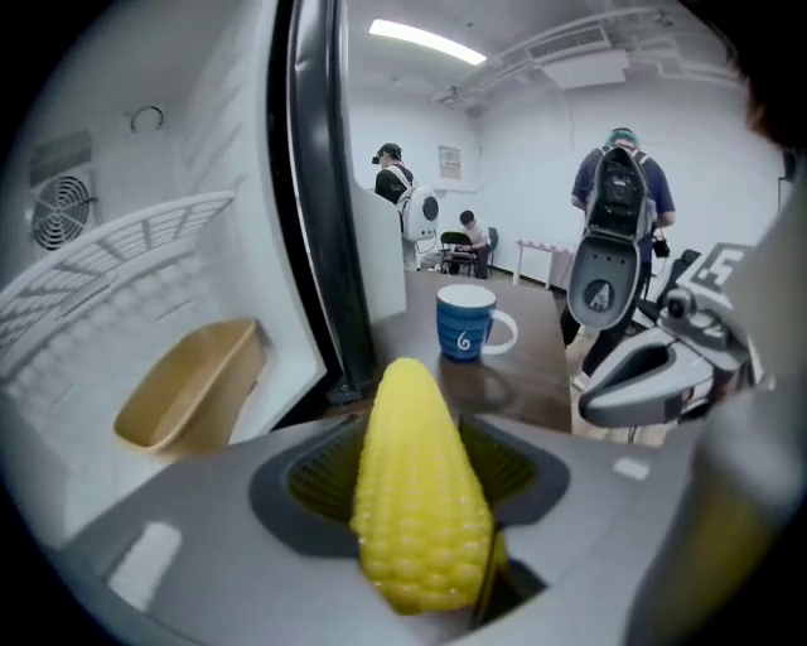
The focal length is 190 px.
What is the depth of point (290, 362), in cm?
18.1
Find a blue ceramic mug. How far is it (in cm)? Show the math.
Position in the image: (469, 324)
Edge pixels: (438, 323), (516, 323)
Span in the image = 516 − 438 = 78 px
True span ≈ 9.6 cm
Distance from the camera = focal length × true span ÷ span in the image = 190 × 9.6 ÷ 78 = 23.4 cm
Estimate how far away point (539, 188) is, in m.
2.224
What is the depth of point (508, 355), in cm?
26.3
